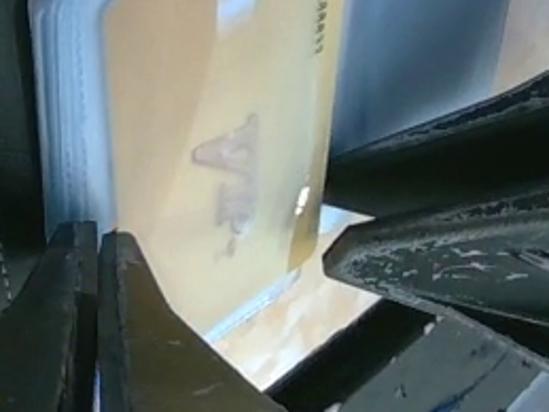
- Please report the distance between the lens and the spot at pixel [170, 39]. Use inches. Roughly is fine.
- 5 in.
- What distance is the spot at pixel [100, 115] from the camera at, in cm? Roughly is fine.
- 13 cm.
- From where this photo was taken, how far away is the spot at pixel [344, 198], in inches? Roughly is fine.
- 8 in.
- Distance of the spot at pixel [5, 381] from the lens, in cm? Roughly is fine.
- 8 cm.
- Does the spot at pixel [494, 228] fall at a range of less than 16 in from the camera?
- Yes.
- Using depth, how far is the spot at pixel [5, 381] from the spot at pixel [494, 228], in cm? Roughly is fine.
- 12 cm.
